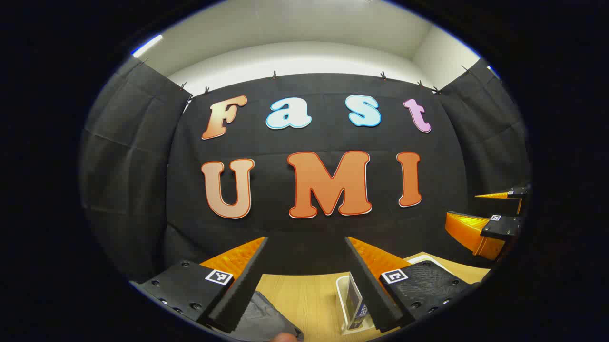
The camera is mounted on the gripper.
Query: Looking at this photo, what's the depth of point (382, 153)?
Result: 68.4 cm
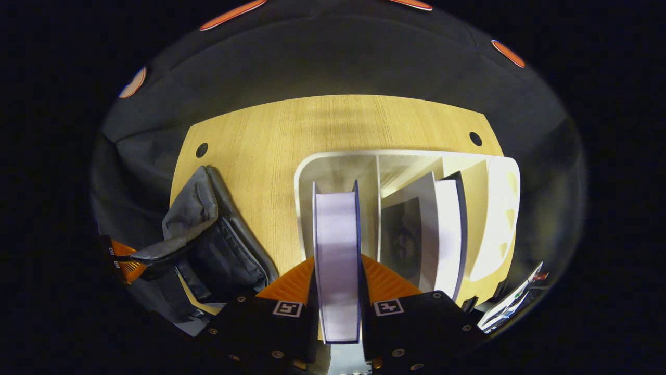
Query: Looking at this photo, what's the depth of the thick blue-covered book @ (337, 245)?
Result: 12.5 cm
